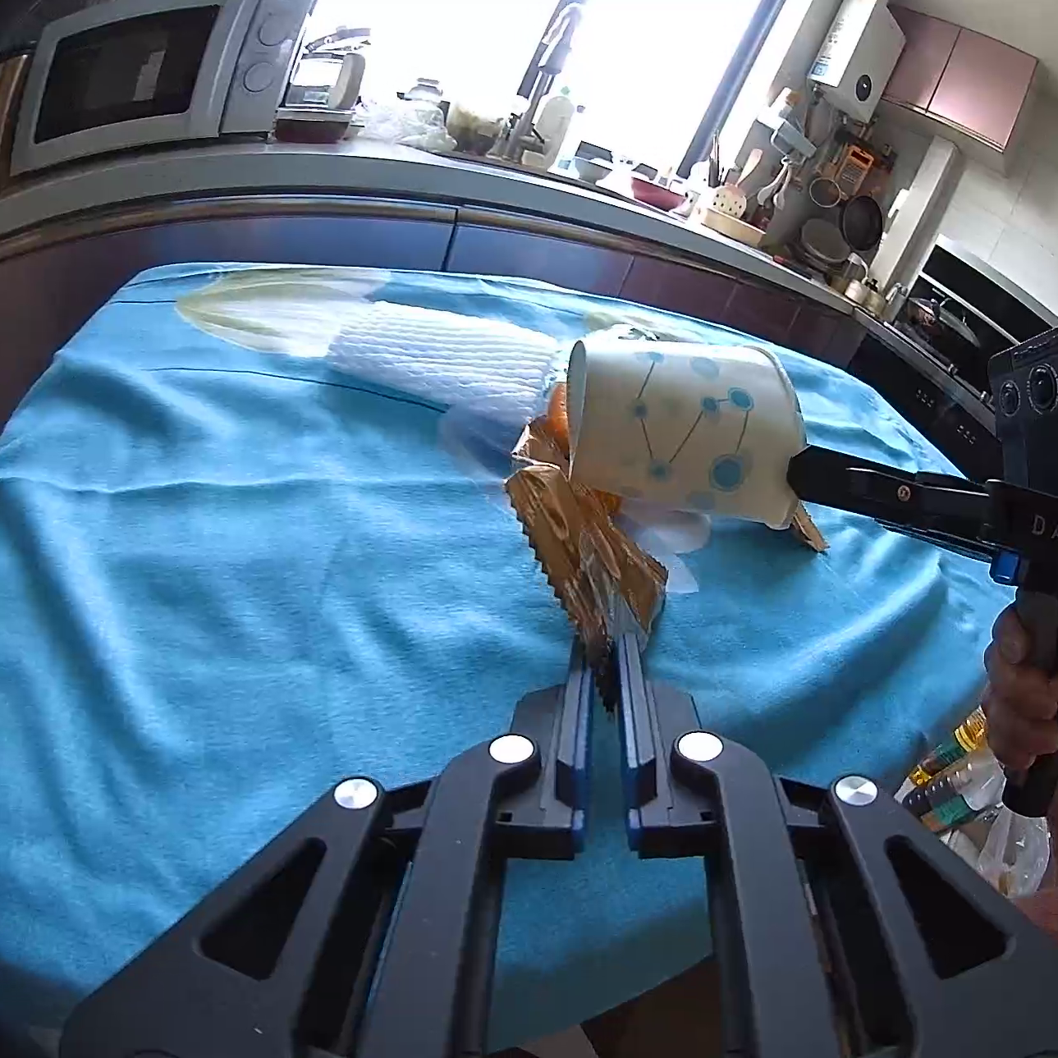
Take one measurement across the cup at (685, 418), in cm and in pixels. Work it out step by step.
Actual size ≈ 5.7 cm
Edges: (680, 508), (690, 343)
Size in pixels = sqrt((690 - 680)^2 + (508 - 343)^2) = 165 px
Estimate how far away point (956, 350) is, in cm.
128.1
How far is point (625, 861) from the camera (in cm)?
11.4
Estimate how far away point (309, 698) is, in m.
0.115
